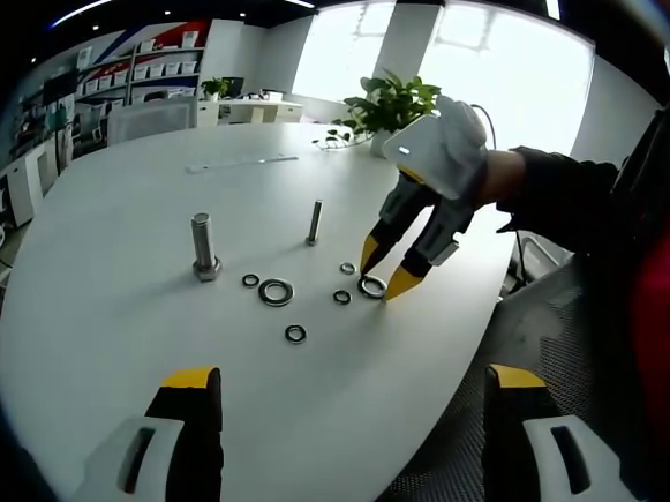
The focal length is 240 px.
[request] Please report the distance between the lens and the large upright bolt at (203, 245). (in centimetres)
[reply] The depth is 21.4cm.
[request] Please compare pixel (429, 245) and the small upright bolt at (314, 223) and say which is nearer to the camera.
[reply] Pixel (429, 245) is closest.
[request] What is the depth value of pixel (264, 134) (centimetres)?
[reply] 86.2cm, roughly.
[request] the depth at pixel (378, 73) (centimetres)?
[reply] 282.4cm from the camera.
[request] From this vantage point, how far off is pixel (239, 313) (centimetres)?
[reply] 20.3cm or so.
